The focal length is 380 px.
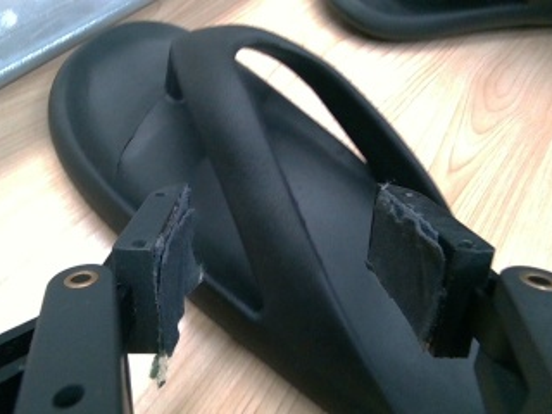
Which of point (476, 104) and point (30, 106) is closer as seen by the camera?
point (30, 106)

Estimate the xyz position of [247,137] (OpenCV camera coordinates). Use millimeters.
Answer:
(-11, -25, 136)

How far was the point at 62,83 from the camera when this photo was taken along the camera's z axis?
0.174m

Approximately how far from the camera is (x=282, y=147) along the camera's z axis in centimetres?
18.6

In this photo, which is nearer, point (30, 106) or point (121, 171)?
point (121, 171)

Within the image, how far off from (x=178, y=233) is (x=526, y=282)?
7.0cm

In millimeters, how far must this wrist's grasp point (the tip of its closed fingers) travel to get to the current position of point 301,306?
31

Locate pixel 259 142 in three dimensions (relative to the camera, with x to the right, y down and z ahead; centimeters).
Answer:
(-0.6, -2.3, 13.6)

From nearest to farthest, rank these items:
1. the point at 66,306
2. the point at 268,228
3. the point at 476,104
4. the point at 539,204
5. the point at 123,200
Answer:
the point at 66,306 < the point at 268,228 < the point at 123,200 < the point at 539,204 < the point at 476,104

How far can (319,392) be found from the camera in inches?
5.45

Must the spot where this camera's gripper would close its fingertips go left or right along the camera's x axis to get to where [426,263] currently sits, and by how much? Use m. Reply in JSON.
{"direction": "right", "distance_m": 0.032}

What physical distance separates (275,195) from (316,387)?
72 millimetres

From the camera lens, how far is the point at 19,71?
18.8 centimetres

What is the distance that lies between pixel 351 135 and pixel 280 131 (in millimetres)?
35

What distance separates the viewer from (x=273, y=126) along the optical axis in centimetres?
18.9

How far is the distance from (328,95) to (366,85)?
0.329 feet

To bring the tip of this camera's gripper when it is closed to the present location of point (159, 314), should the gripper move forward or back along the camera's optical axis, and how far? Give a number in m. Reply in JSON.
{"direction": "back", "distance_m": 0.041}

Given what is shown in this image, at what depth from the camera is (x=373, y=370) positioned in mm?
132

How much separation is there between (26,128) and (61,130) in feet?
0.103

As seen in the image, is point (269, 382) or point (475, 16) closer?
point (269, 382)

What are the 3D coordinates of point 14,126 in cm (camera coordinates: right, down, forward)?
(-13.1, -4.0, 17.7)

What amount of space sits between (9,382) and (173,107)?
0.503 ft

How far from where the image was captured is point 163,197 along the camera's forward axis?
9.2cm

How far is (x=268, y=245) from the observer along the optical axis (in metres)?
0.131

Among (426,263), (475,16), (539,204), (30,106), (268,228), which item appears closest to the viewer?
(426,263)

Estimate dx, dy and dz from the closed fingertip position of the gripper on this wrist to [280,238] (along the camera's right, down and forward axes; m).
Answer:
(0.001, 0.003, 0.016)

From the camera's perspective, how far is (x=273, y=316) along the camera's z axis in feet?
0.436
